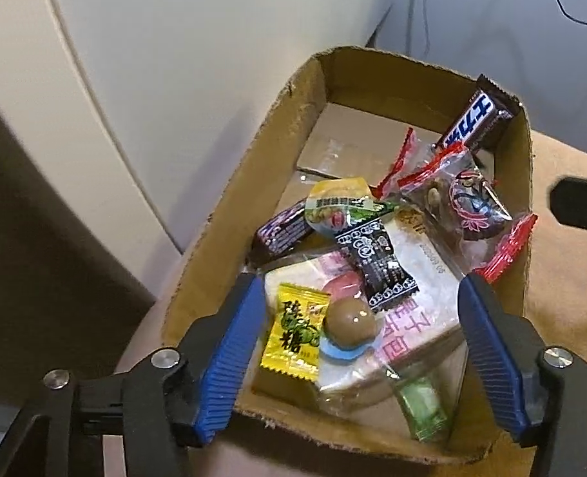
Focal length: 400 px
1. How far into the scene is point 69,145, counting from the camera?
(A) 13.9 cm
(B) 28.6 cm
A
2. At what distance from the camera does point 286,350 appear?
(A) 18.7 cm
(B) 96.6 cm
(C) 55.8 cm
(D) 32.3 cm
A
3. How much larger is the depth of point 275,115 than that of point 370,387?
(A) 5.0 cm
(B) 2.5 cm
A
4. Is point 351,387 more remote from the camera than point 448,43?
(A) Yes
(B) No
B
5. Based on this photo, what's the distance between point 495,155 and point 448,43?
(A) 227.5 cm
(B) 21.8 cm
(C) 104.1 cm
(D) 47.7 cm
D
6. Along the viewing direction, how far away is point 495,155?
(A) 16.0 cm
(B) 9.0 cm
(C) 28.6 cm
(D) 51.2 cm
C
